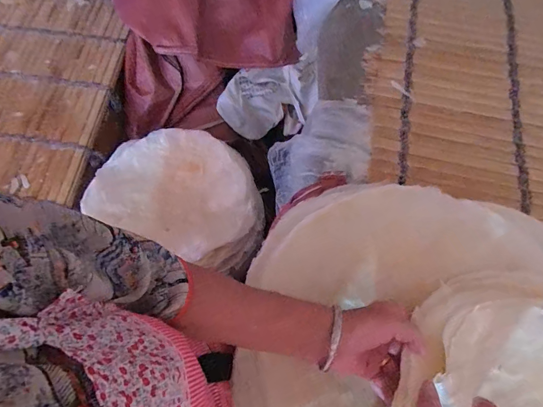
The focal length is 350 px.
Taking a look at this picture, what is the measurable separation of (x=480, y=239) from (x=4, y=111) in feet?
3.75

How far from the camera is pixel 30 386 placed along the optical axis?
15.2 centimetres

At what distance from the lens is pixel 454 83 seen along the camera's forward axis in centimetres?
60.8

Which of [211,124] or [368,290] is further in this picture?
[211,124]

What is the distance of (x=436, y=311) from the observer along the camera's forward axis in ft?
1.22

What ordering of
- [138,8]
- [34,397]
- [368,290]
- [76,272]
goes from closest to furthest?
[34,397] < [76,272] < [368,290] < [138,8]

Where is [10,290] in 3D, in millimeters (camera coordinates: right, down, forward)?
(-129, 43, 174)

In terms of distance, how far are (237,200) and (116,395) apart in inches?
25.43

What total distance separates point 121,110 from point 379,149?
0.80m

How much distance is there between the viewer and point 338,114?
592 millimetres

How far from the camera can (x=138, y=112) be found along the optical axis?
1034 millimetres

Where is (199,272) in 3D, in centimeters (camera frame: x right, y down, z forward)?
(-6.8, 6.5, 33.2)

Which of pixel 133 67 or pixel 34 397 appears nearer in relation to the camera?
pixel 34 397

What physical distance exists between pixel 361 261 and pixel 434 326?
0.12 meters

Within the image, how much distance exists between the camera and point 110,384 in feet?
0.58

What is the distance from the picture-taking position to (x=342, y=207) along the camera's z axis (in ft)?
1.56

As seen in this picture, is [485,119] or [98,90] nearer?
[485,119]

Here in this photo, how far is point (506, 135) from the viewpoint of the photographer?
0.57 meters

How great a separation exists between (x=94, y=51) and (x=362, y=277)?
100.6 cm

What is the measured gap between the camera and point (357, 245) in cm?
46.1

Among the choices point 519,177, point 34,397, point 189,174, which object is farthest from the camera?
point 189,174

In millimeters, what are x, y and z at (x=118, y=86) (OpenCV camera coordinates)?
(-428, -328, 987)

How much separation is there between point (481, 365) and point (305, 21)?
79.0 centimetres
